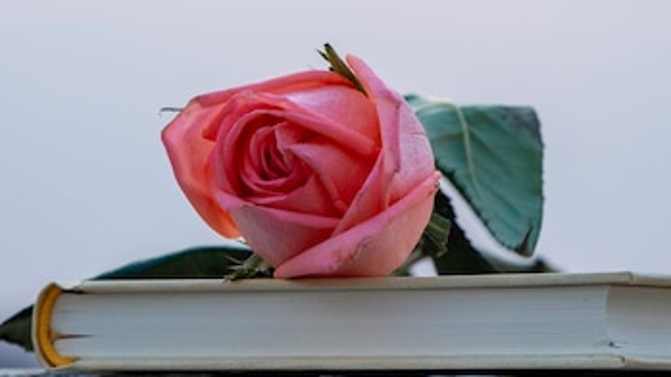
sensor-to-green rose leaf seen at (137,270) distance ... 60 cm
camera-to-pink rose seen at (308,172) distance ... 51 cm
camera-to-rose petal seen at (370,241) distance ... 49 cm
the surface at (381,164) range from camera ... 50 cm
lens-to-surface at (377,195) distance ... 50 cm
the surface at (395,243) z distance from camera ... 50 cm
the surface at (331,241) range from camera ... 49 cm
